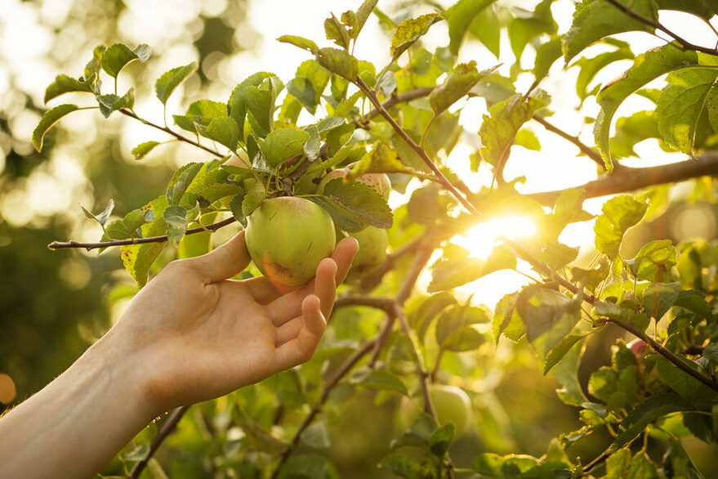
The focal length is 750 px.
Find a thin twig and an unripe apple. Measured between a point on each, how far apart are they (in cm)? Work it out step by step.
Thin twig: at (137, 240), depth ~ 51.1 cm
Unripe apple: at (289, 239), depth ~ 50.7 cm
Gap across the image ~ 10.5 cm
Depth gap = 51.1 - 50.7 = 0.4 cm
Total distance = sqrt(gap across the image**2 + depth gap**2) = sqrt(10.5**2 + 0.4**2) = 10.5 cm
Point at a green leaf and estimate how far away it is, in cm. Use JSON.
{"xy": [632, 84], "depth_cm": 47.9}
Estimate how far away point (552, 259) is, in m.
0.464
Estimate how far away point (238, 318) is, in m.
0.606
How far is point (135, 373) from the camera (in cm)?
54.8
